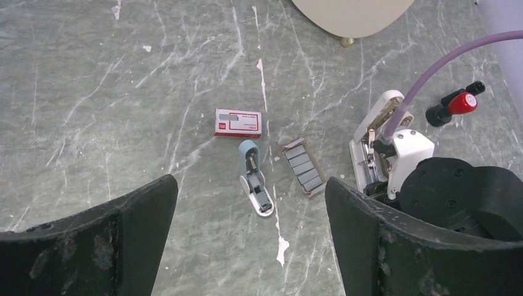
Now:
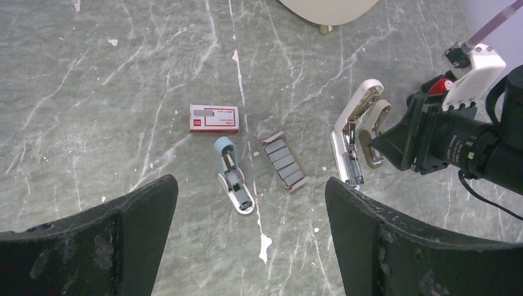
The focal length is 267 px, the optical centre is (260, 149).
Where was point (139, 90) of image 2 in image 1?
[168, 93]
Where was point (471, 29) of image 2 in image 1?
[493, 44]
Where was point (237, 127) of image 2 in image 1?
[259, 132]
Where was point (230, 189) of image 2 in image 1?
[252, 190]
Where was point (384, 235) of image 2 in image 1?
on the gripper
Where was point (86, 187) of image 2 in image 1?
[117, 182]
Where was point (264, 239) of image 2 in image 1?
[282, 242]
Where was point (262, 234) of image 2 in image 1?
[280, 237]
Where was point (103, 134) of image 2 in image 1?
[135, 133]
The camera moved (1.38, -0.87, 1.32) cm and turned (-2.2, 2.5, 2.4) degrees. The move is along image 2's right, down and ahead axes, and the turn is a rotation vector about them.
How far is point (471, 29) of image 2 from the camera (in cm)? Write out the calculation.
Match in image 1: (493, 44)
Lens distortion: small
Corrected for the turn = (493, 44) rotated by (2.2, -2.5, -2.4) degrees = (472, 27)
Shift in y = 27 - 29 = -2 px, too small to triangulate
Depth by eye ≈ 65.1 cm
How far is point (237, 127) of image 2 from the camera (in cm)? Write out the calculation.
Match in image 1: (259, 132)
Lens distortion: small
Corrected for the turn = (259, 132) rotated by (2.2, -2.5, -2.4) degrees = (246, 122)
Shift in x = 246 - 237 = 9 px, too small to triangulate
Depth by eye ≈ 37.8 cm
